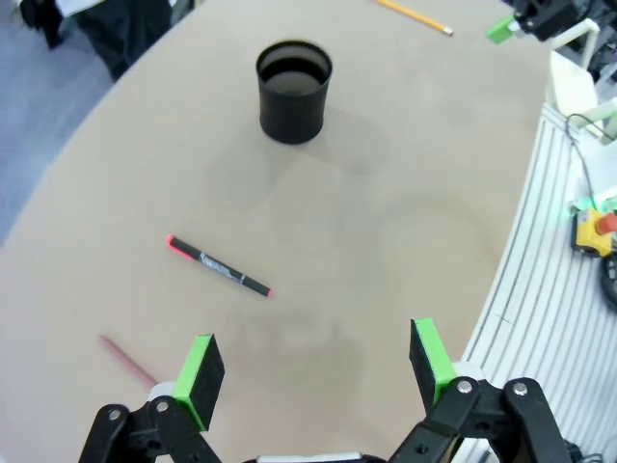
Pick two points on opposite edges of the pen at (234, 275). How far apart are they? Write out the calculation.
Actual span ≈ 13.8 cm
Endpoints: (166, 239), (272, 296)
Span in the image = √((272 - 166)² + (296 - 239)²) = 120 px
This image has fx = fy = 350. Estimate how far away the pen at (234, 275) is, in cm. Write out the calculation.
Depth = focal length × actual span / span in the image = 350 × 13.8 / 120 = 40.2 cm
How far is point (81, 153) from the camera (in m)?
0.411
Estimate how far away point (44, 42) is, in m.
1.658
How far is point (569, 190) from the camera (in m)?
0.599
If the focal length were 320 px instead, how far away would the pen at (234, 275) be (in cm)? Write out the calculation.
Depth = focal length × actual span / span in the image = 320 × 13.8 / 120 = 36.8 cm
